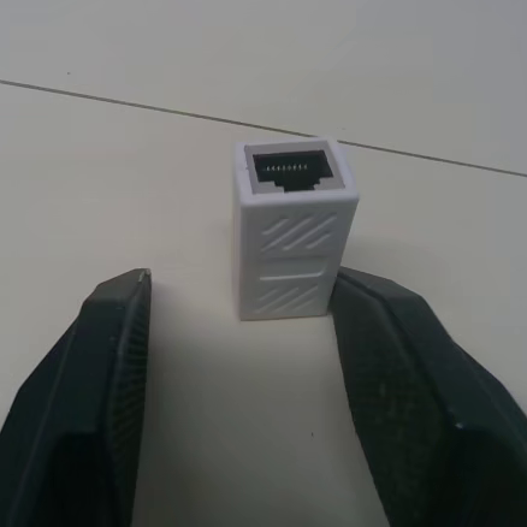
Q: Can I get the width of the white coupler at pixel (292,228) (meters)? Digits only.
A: 0.021
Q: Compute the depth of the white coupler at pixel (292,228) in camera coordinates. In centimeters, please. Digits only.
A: 8.3
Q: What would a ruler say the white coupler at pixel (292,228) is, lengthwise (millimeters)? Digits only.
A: 36
